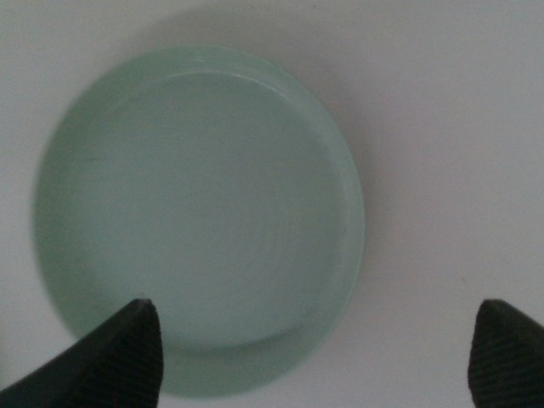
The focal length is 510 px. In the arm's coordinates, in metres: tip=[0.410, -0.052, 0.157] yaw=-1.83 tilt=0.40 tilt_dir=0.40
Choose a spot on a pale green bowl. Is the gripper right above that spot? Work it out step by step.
Pale green bowl: at (198, 215)
Spot straight below the gripper: (375, 249)
Offset right in the image ≈ -0.101 m
Offset up in the image ≈ 0.016 m
Image right, in the arm's axes = (cos(yaw), sin(yaw)) = (cos(-1.83), sin(-1.83)) = (-0.256, -0.967)
Image up, in the arm's axes = (-sin(yaw), cos(yaw)) = (0.967, -0.256)
Move = offset right × image right + offset up × image up = -0.101 × (-0.256, -0.967) + 0.016 × (0.967, -0.256) = (0.041, 0.094) m
New position = tip + move = (0.410, -0.052) + (0.041, 0.094) = (0.451, 0.042) m
Distance to move = √(0.041² + 0.094²) = 0.103 m
Lined up (within 0.02 m)? 0.103 ≥ 0.02, so no
